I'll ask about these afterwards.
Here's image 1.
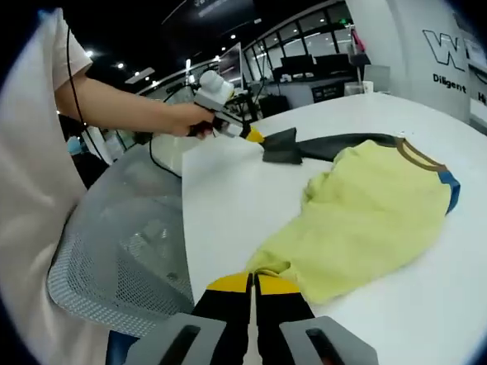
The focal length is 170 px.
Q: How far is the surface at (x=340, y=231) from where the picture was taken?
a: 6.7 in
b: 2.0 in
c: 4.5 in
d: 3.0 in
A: a
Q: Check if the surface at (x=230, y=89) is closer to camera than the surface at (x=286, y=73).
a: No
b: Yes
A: b
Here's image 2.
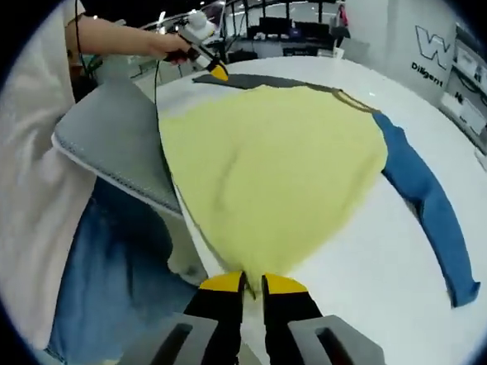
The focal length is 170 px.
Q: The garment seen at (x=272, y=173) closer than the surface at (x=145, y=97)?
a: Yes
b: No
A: a
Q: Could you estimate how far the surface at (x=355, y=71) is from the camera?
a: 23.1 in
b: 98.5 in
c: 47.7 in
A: a
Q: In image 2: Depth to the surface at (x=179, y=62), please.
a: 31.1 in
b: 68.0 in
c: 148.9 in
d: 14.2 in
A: d
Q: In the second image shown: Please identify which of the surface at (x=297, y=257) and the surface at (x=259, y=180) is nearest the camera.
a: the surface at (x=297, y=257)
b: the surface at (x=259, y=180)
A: a
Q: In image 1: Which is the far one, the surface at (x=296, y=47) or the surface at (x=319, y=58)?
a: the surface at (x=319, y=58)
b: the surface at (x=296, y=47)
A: b
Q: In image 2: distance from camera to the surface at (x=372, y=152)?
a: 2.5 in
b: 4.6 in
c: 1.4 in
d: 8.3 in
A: d
